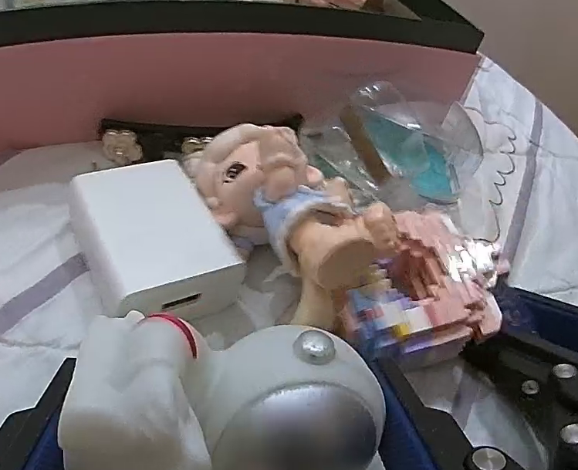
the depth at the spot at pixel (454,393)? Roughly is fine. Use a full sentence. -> Looking through the camera, the spot at pixel (454,393) is about 6 inches away.
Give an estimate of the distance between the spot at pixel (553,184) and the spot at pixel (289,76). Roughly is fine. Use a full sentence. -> The distance of the spot at pixel (553,184) from the spot at pixel (289,76) is about 7 inches.
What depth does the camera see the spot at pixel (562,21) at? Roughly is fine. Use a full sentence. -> The distance from the camera to the spot at pixel (562,21) is 60 inches.
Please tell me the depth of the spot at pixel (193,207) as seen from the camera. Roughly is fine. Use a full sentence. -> The spot at pixel (193,207) lies at roughly 6 inches from the camera.
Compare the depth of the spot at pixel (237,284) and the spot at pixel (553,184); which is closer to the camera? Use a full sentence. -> Looking at the spot at pixel (237,284) and the spot at pixel (553,184), the camera sits closer to the spot at pixel (237,284).
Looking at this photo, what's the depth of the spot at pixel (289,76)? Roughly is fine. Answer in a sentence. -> The distance between the camera and the spot at pixel (289,76) comes out to 8 inches.
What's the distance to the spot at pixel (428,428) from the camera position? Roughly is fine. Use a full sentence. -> Measured from the camera, the spot at pixel (428,428) is 3 inches away.
